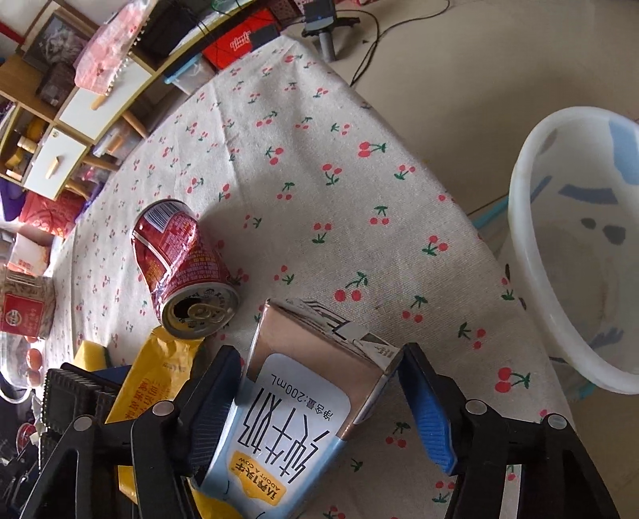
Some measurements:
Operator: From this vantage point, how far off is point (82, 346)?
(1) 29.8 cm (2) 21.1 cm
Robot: 2
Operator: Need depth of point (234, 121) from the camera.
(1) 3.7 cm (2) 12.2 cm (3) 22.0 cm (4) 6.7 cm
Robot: 3
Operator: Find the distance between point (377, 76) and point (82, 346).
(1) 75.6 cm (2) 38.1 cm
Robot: 1
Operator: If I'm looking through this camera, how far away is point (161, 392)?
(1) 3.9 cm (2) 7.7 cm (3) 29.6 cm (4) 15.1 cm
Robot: 4
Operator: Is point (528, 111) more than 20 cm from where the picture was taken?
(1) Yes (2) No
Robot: 1
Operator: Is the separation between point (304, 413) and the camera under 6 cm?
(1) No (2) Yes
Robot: 1
